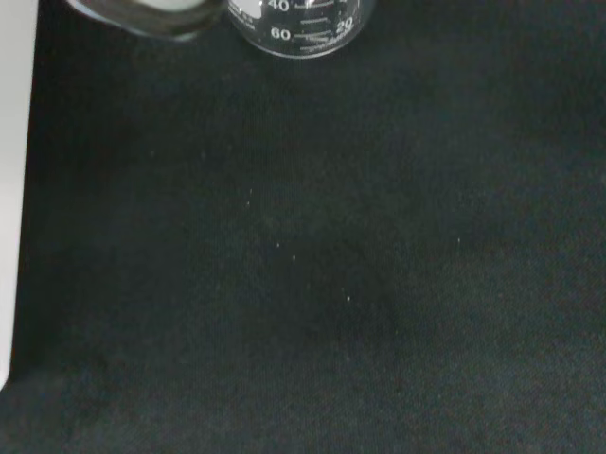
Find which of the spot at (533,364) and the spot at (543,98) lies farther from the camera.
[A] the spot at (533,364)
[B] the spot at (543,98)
[B]

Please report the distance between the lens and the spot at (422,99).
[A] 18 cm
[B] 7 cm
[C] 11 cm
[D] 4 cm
[A]

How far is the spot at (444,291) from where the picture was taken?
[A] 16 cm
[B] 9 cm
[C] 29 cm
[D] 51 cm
[A]

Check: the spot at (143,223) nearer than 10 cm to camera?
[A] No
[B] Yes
[A]

